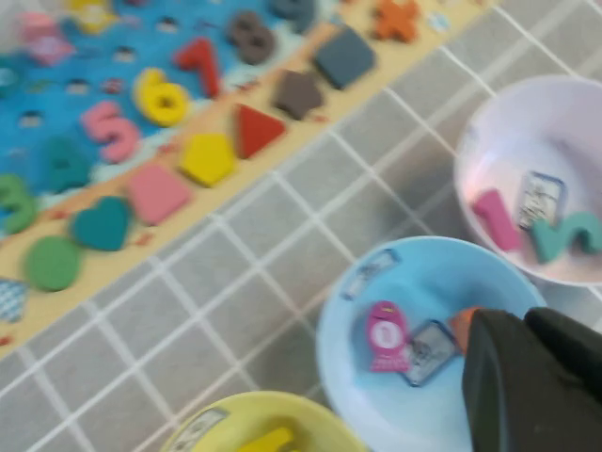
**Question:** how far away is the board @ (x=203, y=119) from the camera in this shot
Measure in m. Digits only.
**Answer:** 0.40

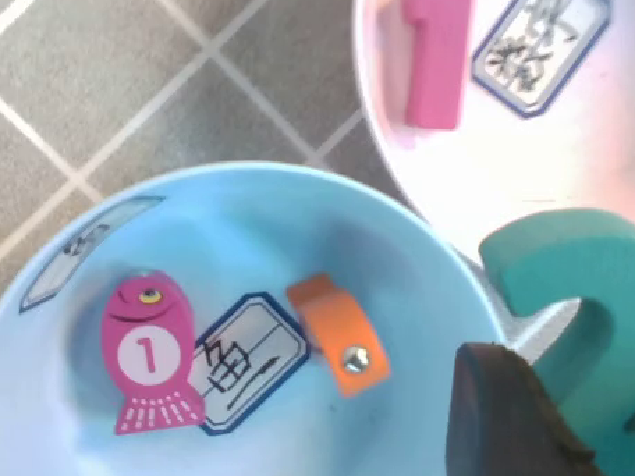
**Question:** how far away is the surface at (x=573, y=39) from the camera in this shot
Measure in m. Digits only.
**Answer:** 0.22

